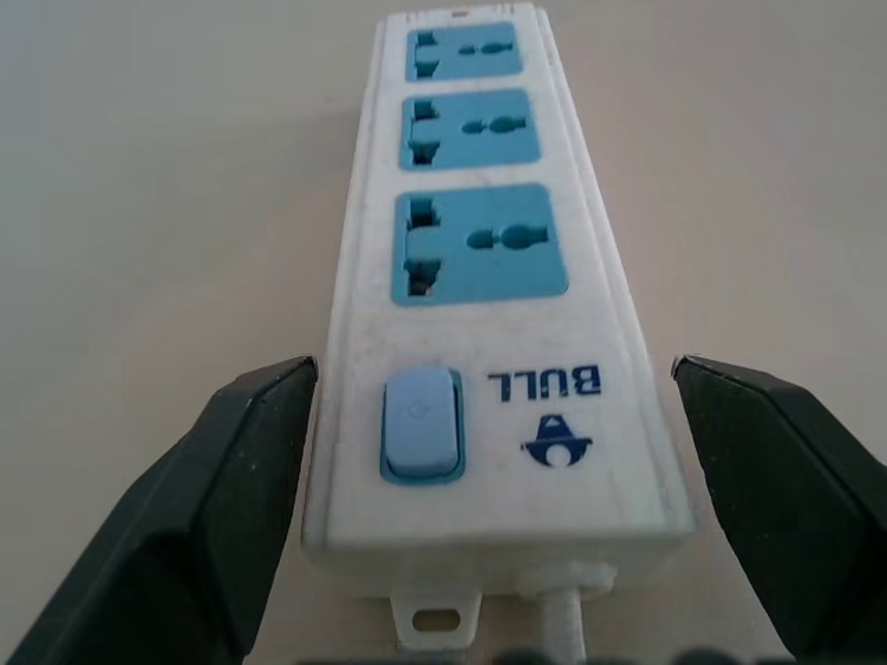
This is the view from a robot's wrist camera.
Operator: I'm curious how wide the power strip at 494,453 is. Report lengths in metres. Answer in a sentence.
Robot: The real width of the power strip at 494,453 is roughly 0.055 m.
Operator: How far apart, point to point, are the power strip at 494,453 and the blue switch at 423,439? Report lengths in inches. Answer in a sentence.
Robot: The segment joining the power strip at 494,453 and the blue switch at 423,439 has a length of 0.4 in.
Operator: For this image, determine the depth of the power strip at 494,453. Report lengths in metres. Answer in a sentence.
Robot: The power strip at 494,453 is at a depth of 0.078 m.
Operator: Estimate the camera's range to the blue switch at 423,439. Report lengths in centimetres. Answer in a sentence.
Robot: The camera sees the blue switch at 423,439 at a depth of 7.6 cm.
